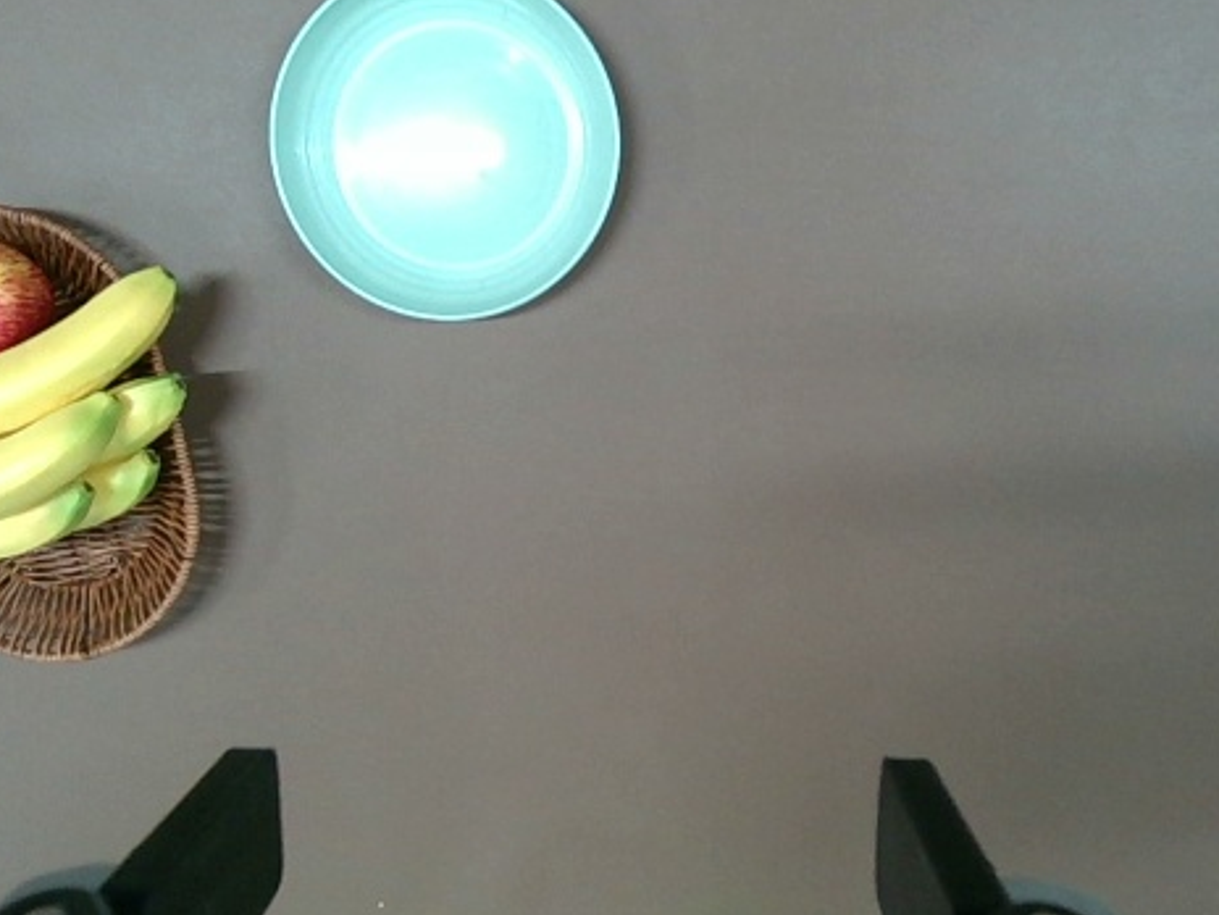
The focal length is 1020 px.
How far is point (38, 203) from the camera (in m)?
0.606
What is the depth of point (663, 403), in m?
0.626
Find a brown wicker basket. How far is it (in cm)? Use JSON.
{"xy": [77, 598], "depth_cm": 64.4}
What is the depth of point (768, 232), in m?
0.605
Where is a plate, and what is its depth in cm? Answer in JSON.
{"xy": [445, 111], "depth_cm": 58.8}
